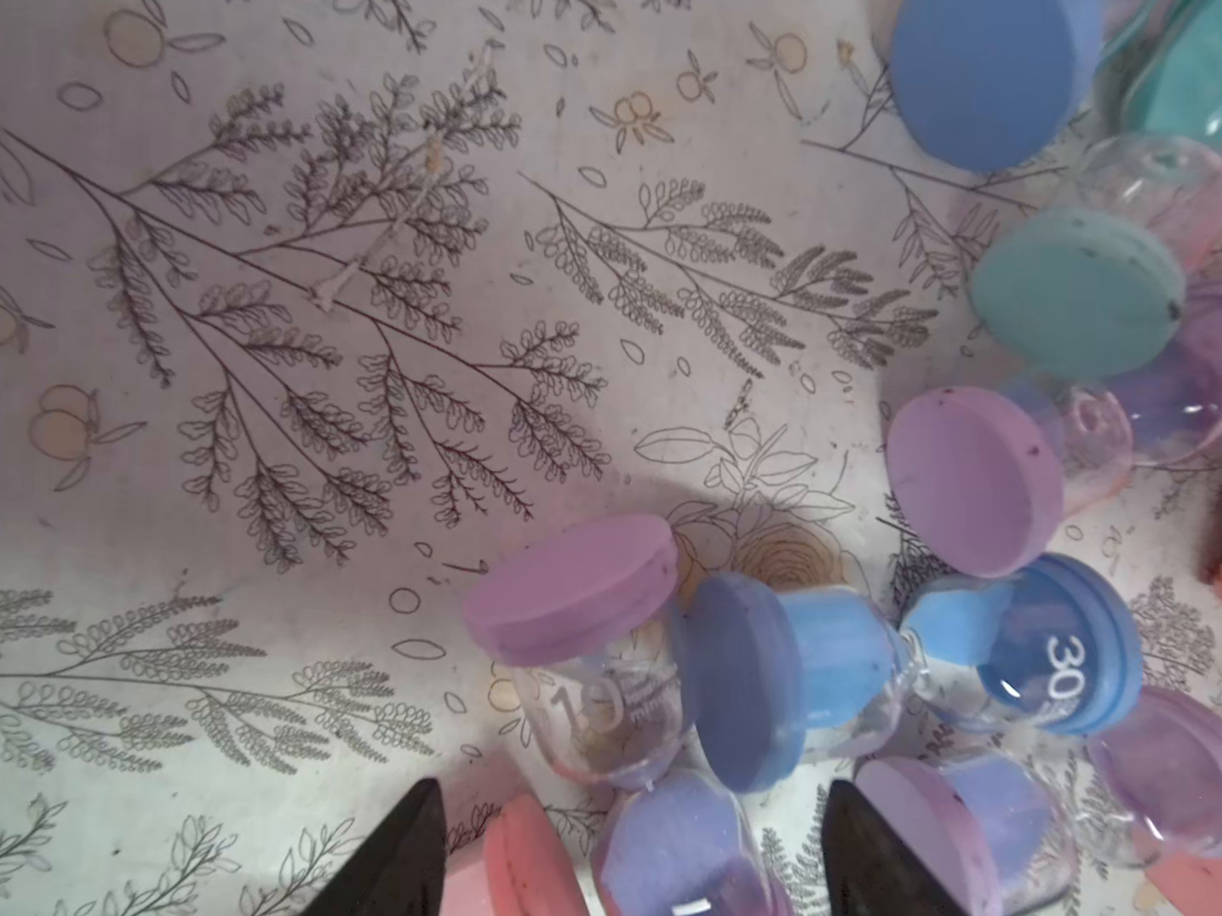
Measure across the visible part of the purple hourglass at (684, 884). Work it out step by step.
Actual size ≈ 3.7 cm
Endpoints: (605, 911), (761, 860)
Size in pixels = √((761 − 605)² + (911 − 860)²) = 164 px
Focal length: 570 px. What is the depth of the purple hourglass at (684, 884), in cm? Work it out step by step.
Distance = focal length × actual size / size in pixels = 570 × 3.7 / 164 = 12.9 cm
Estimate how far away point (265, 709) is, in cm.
12.2
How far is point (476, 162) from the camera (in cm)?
12.0
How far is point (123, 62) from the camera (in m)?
0.10
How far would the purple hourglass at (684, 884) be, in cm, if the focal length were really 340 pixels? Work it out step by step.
Distance = focal length × actual size / size in pixels = 340 × 3.7 / 164 = 7.7 cm
